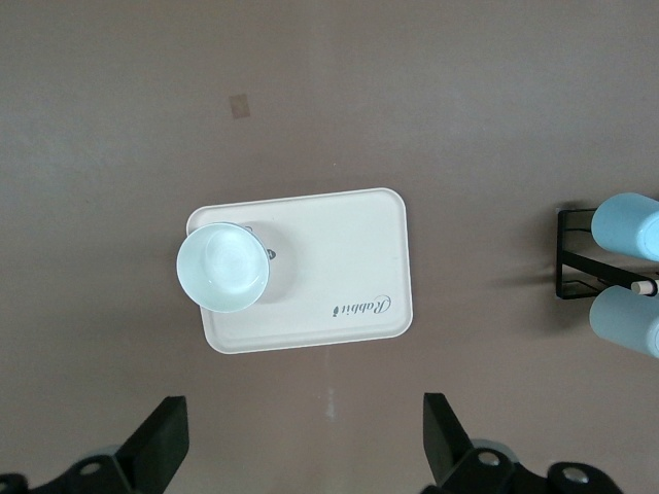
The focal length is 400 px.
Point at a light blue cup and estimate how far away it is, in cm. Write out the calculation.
Pixel: (625, 221)
Opposite edges: (625, 193), (625, 253)
Size in the image = 253 - 193 = 60 px
Real size: about 7.1 cm
Depth = focal length * real size / size in the image = 400 * 7.1 / 60 = 47.3 cm
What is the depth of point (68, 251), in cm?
56.8
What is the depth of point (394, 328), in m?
0.595
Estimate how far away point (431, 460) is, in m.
0.137
